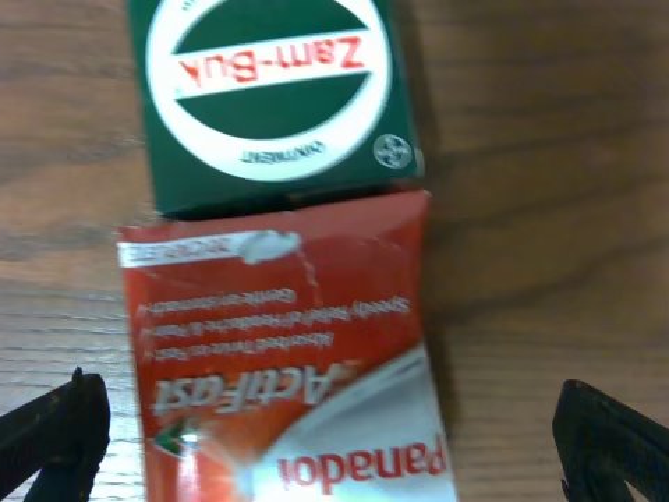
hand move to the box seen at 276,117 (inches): left by 0, up by 2, forward by 1
